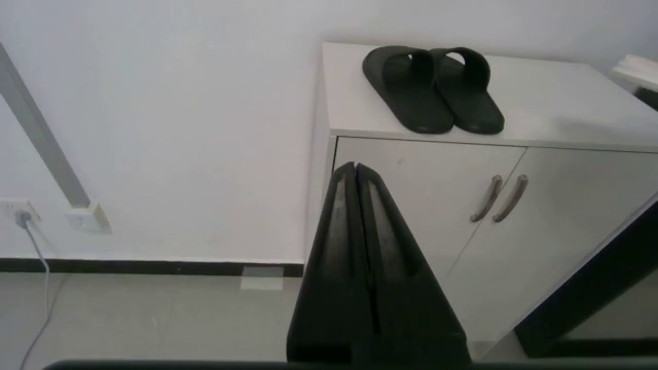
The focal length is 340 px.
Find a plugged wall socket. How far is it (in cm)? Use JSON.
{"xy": [87, 220], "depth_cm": 88.8}
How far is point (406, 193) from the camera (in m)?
0.506
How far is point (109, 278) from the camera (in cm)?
107.5
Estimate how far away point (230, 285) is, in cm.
111.1
